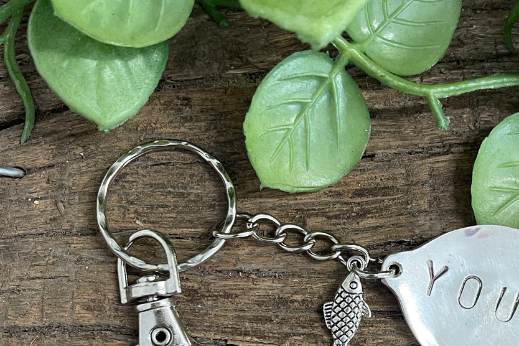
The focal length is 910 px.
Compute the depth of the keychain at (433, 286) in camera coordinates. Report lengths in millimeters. 175 mm.
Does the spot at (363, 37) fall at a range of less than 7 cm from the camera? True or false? False.
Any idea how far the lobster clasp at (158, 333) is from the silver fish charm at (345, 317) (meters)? 0.036 m.
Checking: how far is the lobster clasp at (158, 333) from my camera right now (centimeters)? 17.4 cm.
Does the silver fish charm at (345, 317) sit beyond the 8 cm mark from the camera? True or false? True.
